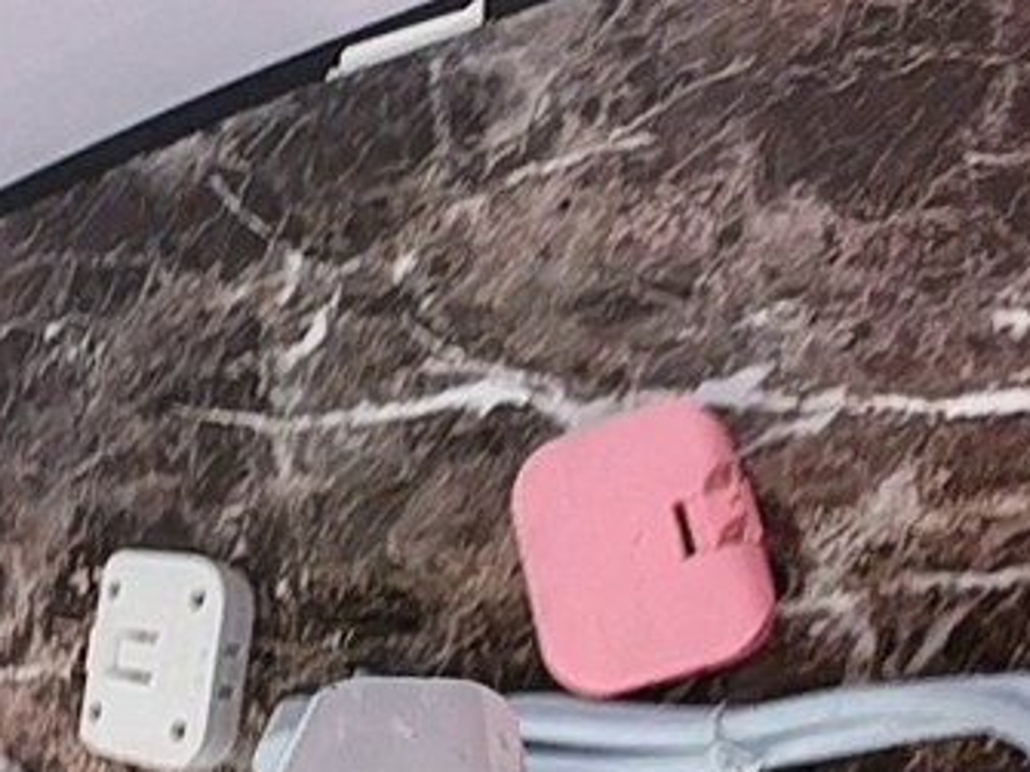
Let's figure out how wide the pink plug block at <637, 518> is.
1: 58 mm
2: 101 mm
1: 58 mm

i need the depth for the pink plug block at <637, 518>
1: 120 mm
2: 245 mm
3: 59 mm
2: 245 mm

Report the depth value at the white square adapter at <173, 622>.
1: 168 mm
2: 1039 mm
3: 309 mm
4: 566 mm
3: 309 mm

